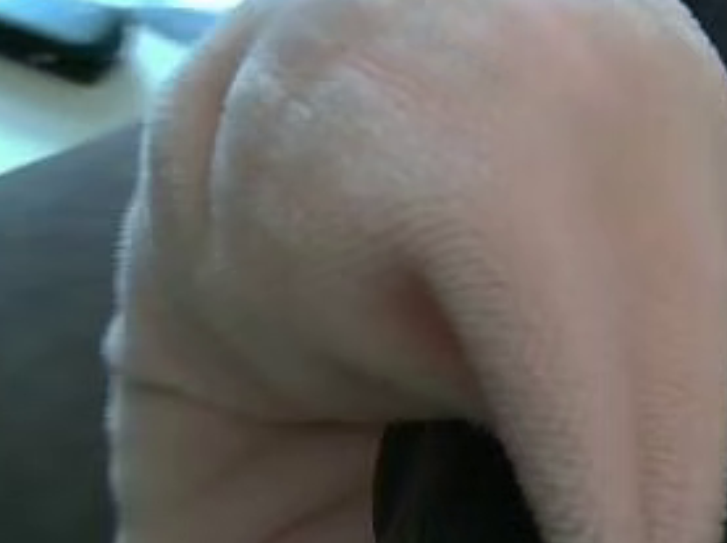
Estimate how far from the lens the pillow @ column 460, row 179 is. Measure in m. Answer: 0.062 meters.
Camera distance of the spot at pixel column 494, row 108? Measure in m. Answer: 0.065 meters.
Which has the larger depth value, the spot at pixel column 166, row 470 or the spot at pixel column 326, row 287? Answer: The spot at pixel column 166, row 470.
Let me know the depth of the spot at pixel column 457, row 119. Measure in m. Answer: 0.065 meters.
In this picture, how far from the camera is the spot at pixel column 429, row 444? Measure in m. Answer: 0.072 meters.
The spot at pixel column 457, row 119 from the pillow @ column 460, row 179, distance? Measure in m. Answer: 0.005 meters.
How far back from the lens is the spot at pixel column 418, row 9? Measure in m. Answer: 0.071 meters.
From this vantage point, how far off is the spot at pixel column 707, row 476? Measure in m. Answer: 0.060 meters.
